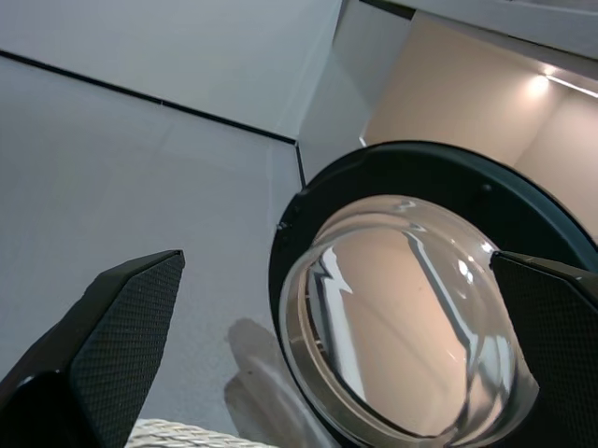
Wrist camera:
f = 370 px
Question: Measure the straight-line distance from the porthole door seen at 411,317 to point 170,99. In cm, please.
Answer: About 157.6 cm.

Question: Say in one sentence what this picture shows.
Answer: A round glass door with a dark rim, like that of a front-loading washing machine, is seen up close between two black gripper fingers.

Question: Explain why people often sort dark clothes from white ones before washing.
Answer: Dye from dark clothes can run in the wash and discolour white ones.

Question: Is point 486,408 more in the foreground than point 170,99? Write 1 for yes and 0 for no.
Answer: 1

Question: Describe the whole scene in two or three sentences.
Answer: A round, bulging glass door with a dark rim fills much of the right side, with plain grey surfaces to its left. Black textured gripper fingers reach in from the left and right edges, and a bit of off-white woven material shows at the bottom. Beige panels and a bright spot of light are visible at the upper right.

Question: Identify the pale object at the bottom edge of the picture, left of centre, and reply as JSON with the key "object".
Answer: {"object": "off-white woven or braided item, partly cut off by the frame"}

